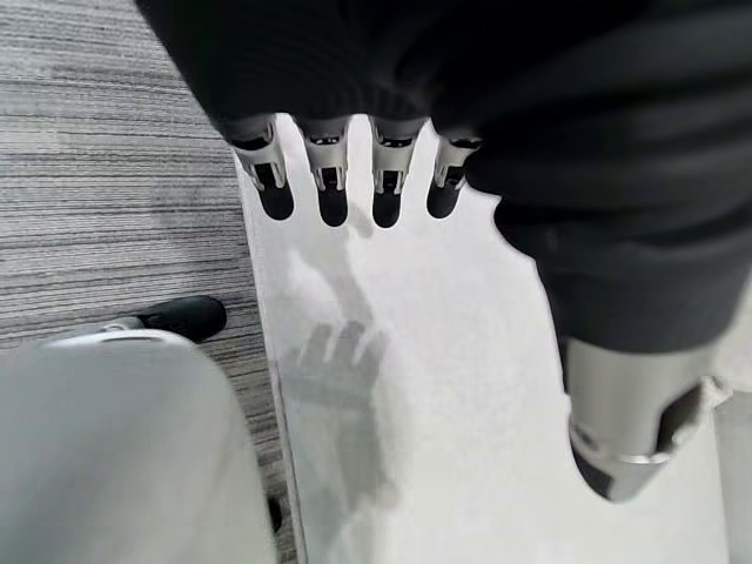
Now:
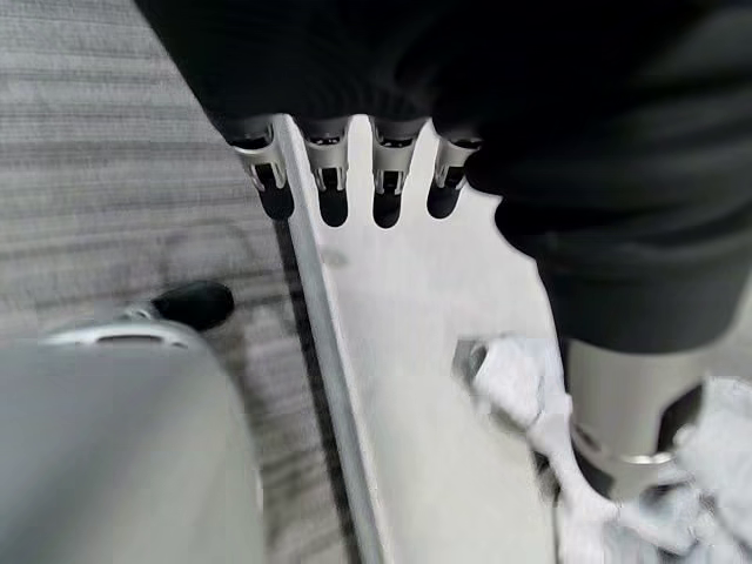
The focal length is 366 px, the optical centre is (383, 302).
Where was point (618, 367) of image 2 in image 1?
on the gripper
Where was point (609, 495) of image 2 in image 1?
on the gripper
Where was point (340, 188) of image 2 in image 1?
on the gripper
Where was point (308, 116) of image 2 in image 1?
on the gripper
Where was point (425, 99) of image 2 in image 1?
on the gripper
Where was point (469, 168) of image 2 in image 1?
on the gripper
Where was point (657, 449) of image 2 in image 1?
on the gripper
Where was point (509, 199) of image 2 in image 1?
on the gripper
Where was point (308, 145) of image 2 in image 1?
on the gripper
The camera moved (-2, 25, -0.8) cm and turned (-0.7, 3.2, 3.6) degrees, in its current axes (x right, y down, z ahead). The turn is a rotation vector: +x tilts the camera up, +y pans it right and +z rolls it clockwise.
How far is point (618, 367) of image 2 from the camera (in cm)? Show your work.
In image 1: it moves with the camera, so can't triangulate
Estimated depth ~ 6.3 cm
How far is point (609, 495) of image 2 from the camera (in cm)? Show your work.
In image 1: it moves with the camera, so can't triangulate
Estimated depth ~ 8.1 cm
